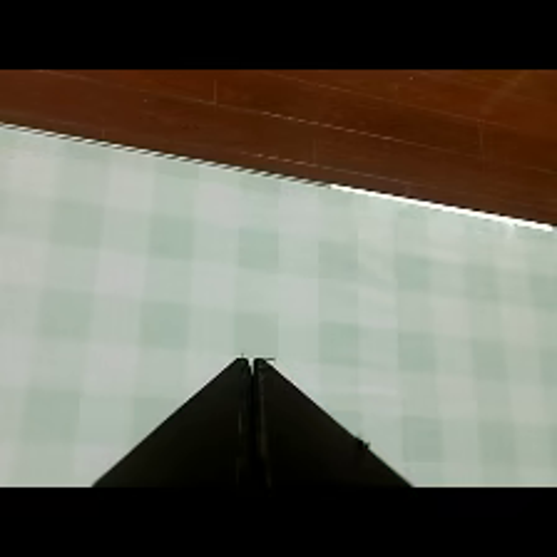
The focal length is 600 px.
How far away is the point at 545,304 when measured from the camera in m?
0.616

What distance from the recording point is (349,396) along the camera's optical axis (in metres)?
0.517

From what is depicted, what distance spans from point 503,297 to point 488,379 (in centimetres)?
9.0

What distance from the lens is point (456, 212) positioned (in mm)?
618

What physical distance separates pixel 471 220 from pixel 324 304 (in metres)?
0.201

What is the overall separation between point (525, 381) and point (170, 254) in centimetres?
36.1

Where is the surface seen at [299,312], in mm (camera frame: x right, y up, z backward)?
(35, -21, -529)

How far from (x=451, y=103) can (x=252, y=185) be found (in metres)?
0.272

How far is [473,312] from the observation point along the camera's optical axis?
58.6cm

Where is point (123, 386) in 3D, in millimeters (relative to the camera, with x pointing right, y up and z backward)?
(-106, -76, -463)

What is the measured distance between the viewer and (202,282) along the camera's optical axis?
51.0cm

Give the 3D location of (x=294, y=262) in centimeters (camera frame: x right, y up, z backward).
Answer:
(3.2, 2.3, -54.3)

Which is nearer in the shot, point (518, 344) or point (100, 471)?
point (100, 471)

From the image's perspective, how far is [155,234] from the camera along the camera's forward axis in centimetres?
51.1

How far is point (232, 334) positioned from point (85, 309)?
4.75 inches

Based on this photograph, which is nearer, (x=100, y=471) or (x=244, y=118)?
(x=100, y=471)

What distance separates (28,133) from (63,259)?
120 millimetres

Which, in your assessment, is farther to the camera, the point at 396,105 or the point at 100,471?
the point at 396,105

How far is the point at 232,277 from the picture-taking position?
0.520 meters

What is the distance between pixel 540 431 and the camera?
566 mm

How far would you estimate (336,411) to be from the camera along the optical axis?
0.510 m
